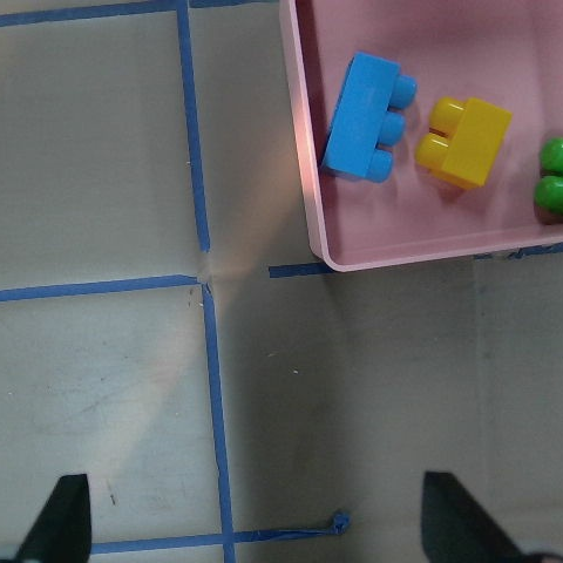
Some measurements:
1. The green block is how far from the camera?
About 450 millimeters.
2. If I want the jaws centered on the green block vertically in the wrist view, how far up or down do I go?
The green block is 99 millimeters up.
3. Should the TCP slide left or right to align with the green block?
It's right for the green block.
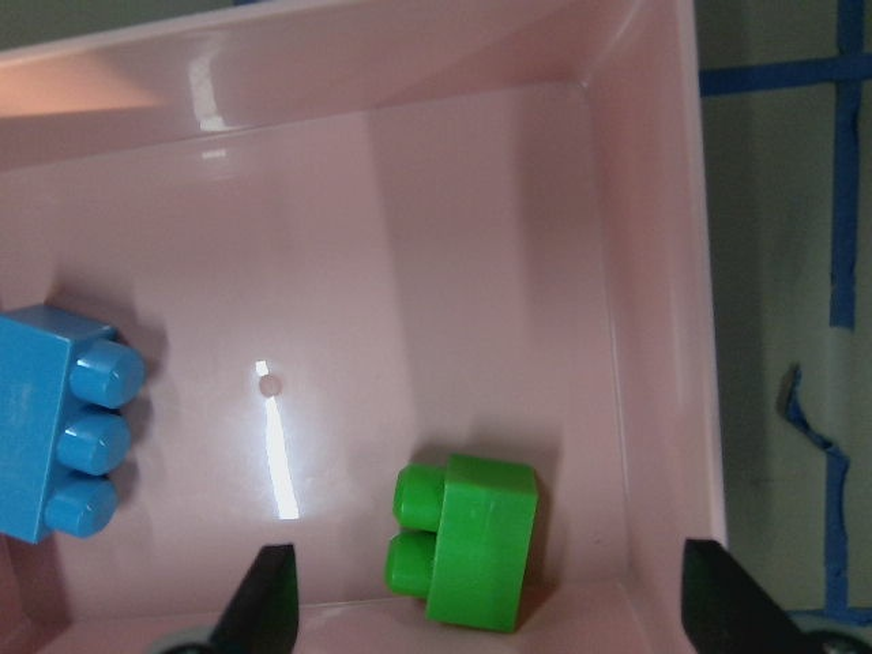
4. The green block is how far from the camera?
About 273 millimeters.
